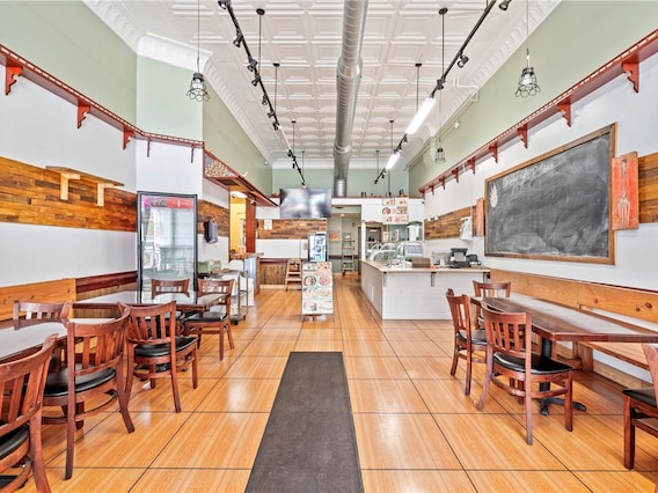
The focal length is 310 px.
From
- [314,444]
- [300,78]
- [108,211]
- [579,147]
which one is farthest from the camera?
[300,78]

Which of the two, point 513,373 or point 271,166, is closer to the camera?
point 513,373

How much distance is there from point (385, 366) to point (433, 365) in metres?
0.62

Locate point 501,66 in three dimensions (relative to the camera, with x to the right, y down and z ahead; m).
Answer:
(3.17, -3.32, 5.71)

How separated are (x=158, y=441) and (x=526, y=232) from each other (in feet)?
17.5

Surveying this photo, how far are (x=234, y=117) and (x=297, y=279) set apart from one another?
5.52 meters

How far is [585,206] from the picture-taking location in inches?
145

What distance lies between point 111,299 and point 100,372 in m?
2.61

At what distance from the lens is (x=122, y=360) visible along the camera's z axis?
7.81 ft

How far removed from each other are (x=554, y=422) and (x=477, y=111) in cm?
609

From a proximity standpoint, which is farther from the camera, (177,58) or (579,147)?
(177,58)

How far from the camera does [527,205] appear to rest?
482 centimetres

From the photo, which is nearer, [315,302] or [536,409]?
[536,409]

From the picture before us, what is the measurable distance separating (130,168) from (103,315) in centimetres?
234

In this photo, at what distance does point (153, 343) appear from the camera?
8.95ft

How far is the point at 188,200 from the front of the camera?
523 centimetres

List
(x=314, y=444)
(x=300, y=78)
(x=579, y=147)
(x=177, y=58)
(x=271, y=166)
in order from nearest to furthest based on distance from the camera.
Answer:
(x=314, y=444) → (x=579, y=147) → (x=177, y=58) → (x=300, y=78) → (x=271, y=166)

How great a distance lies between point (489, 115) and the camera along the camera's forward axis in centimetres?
616

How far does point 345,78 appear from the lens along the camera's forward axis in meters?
5.29

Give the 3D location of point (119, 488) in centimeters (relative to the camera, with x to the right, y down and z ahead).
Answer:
(-130, 151, 193)

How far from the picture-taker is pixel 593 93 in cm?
357

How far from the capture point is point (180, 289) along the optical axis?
14.9 ft

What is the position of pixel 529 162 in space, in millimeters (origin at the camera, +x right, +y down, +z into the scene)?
(3093, -1295, 4773)
